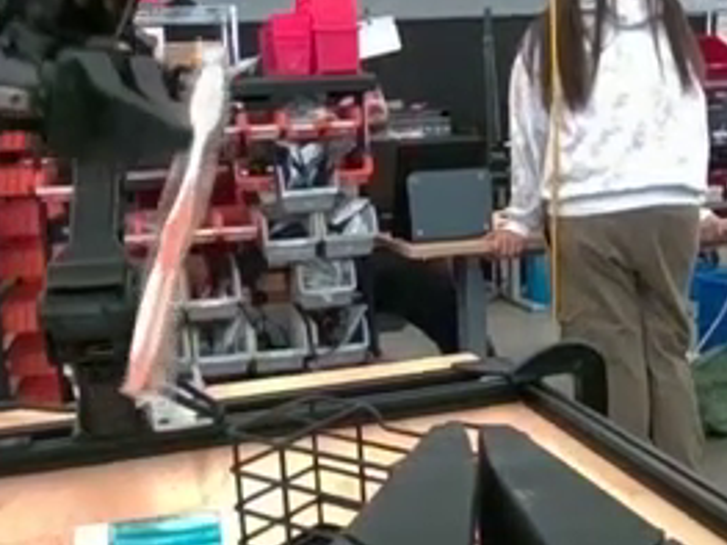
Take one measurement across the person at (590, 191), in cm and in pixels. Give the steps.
Real size ≈ 51.2 cm
Endpoints: (510, 190), (707, 194)
Size in pixels = √((707 - 510)² + (194 - 190)²) = 197 px
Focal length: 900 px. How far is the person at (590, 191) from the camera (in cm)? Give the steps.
Distance from the camera = focal length × real size / size in pixels = 900 × 51.2 / 197 = 233.9 cm
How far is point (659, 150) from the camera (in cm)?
230.2
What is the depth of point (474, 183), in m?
2.426
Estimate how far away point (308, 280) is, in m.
2.383
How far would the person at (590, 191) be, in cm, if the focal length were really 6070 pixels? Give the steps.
Distance from the camera = focal length × real size / size in pixels = 6070 × 51.2 / 197 = 1577.6 cm
